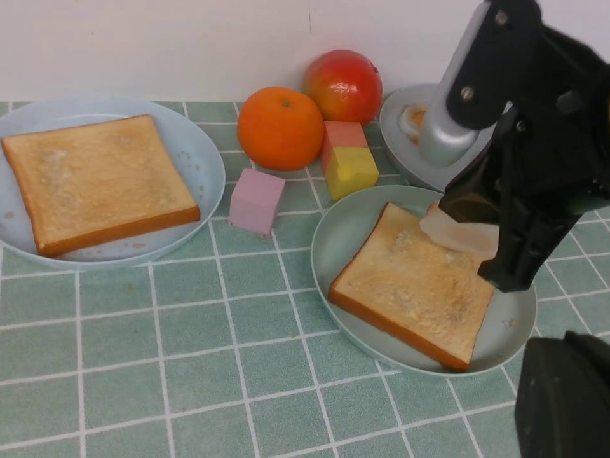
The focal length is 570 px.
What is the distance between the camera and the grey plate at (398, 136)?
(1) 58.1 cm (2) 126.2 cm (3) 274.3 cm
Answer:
(1) 58.1 cm
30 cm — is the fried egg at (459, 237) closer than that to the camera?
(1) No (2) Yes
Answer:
(1) No
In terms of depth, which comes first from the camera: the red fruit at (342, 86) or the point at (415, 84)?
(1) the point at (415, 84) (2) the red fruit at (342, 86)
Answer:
(2) the red fruit at (342, 86)
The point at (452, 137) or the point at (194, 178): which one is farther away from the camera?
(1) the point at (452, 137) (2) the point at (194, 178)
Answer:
(2) the point at (194, 178)
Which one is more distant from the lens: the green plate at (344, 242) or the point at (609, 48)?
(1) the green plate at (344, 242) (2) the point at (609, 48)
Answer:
(2) the point at (609, 48)
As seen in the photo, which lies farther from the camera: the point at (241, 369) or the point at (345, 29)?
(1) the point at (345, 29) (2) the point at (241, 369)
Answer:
(1) the point at (345, 29)
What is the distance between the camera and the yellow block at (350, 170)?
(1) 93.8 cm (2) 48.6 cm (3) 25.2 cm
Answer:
(2) 48.6 cm
